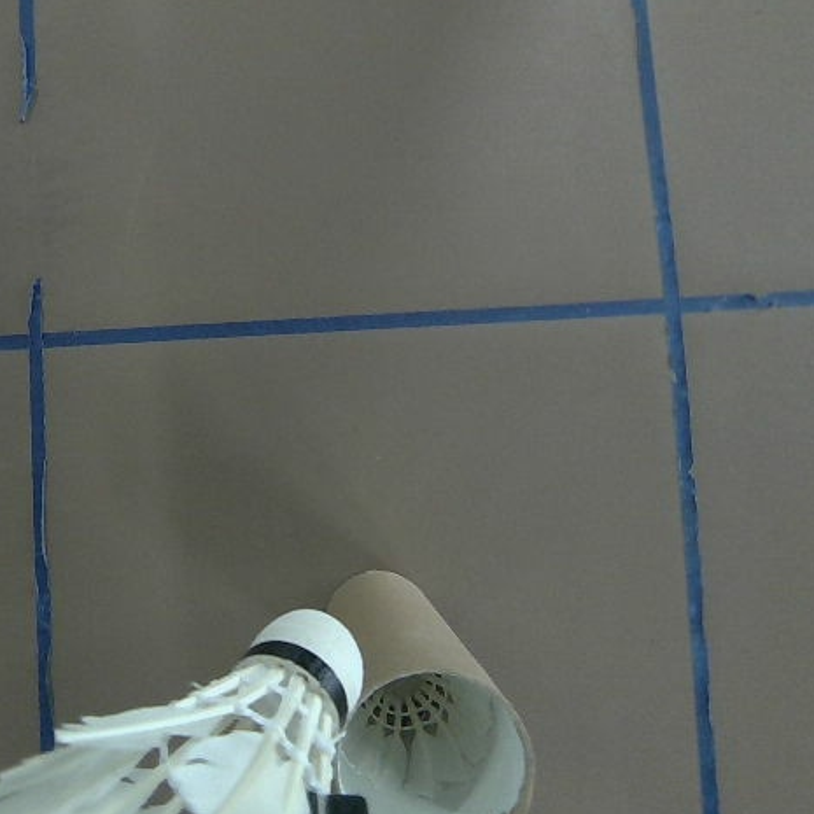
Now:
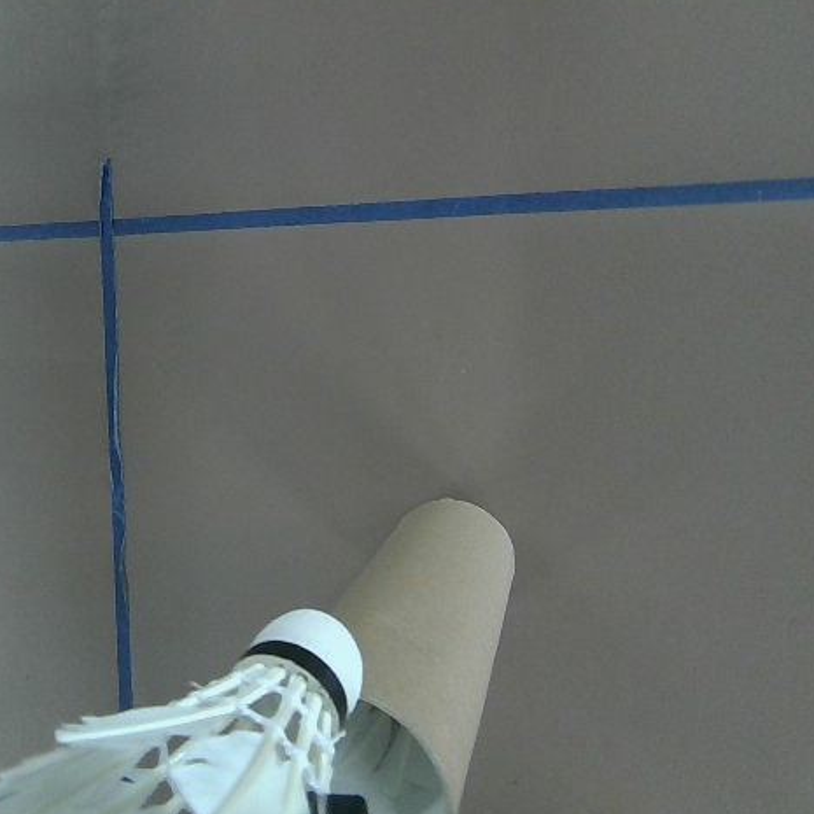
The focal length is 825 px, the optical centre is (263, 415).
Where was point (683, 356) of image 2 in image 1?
[547, 437]
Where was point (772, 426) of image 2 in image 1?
[617, 488]
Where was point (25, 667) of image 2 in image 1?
out of view
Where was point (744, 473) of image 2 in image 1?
[603, 528]
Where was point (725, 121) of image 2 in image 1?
[558, 260]
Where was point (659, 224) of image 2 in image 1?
[519, 335]
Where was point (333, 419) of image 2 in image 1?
[264, 509]
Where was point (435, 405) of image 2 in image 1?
[354, 490]
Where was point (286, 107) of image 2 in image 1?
[211, 239]
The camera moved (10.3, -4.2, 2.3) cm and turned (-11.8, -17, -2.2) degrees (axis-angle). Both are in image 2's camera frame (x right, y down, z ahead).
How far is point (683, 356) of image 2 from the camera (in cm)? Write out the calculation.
In image 1: (547, 437)
Lens distortion: small
Corrected for the turn = (547, 437) rotated by (11.8, 17, 2.2) degrees = (873, 272)
Disparity in x = 873 - 683 = 190 px
Pixels from centre = 873 - 263 = 610 px
Depth = (focal length * move right - pixels from centre * move ahead) / disparity = (825 * 10.3 - 610 * 2.3) / 190 = (8497.5 - 1403) / 190 = 7094.5 / 190 = 37.3 cm
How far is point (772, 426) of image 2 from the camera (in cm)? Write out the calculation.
In image 1: (617, 488)
Lens distortion: small
Corrected for the turn = (617, 488) rotated by (11.8, 17, 2.2) degrees = (962, 335)
Disparity in x = 962 - 772 = 190 px
Pixels from centre = 962 - 263 = 699 px
Depth = (focal length * move right - pixels from centre * move ahead) / disparity = (825 * 10.3 - 699 * 2.3) / 190 = (8497.5 - 1607.7) / 190 = 6889.8 / 190 = 36.3 cm
